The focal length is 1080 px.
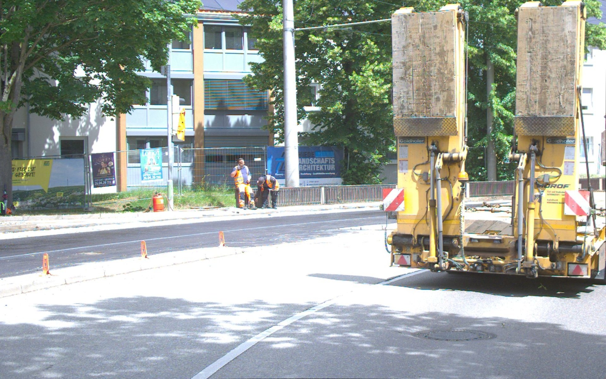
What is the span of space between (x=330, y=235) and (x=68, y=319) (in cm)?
1275

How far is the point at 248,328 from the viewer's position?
10288 mm

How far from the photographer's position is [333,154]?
4268cm

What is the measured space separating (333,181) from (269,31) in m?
6.49

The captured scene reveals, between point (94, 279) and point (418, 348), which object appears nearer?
point (418, 348)

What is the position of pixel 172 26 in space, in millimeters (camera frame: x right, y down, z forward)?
(-3598, -4425, 30307)

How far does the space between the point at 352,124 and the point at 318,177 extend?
2.69 metres

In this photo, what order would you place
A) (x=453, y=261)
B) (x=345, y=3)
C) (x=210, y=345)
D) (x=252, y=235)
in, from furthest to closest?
(x=345, y=3) → (x=252, y=235) → (x=453, y=261) → (x=210, y=345)

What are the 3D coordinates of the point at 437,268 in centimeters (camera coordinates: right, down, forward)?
(163, 99, 1293)

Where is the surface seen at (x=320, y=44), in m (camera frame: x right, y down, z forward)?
(0.75, -5.48, 42.23)

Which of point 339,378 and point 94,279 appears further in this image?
point 94,279

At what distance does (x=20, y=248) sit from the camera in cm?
1961

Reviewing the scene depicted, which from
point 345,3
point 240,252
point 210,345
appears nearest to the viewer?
point 210,345

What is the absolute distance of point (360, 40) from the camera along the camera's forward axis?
136 ft

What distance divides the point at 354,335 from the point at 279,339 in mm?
758

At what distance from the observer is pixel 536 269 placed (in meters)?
12.4

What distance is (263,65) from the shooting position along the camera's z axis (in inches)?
1651

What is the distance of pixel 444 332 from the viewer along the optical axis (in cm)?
1037

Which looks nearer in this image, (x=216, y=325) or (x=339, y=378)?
(x=339, y=378)

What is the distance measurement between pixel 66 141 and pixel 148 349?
39.9 metres

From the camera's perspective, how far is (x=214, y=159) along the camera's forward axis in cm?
4973

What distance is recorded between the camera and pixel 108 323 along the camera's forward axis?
417 inches

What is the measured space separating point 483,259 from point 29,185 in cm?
2724
